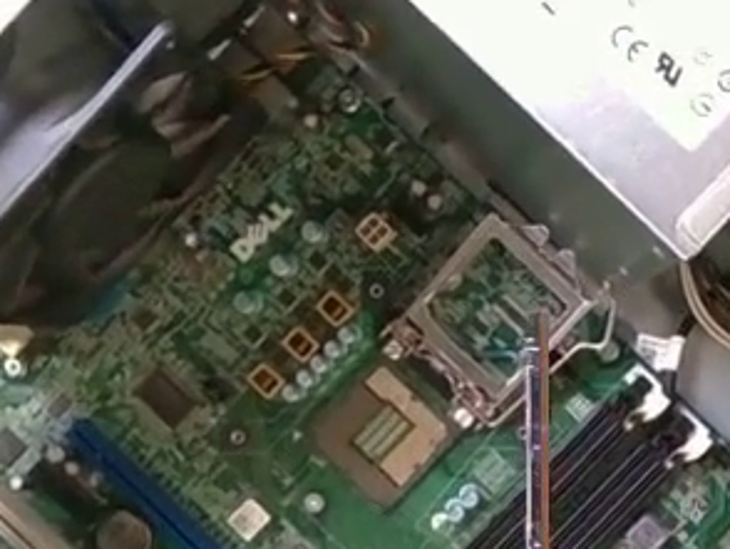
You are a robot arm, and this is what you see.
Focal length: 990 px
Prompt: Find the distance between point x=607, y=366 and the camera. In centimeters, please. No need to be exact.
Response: Around 35 cm.

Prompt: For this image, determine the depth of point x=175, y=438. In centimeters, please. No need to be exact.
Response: Around 37 cm.

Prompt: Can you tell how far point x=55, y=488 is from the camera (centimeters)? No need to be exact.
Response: Around 37 cm.

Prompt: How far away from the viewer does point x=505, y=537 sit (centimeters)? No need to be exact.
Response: Around 35 cm.

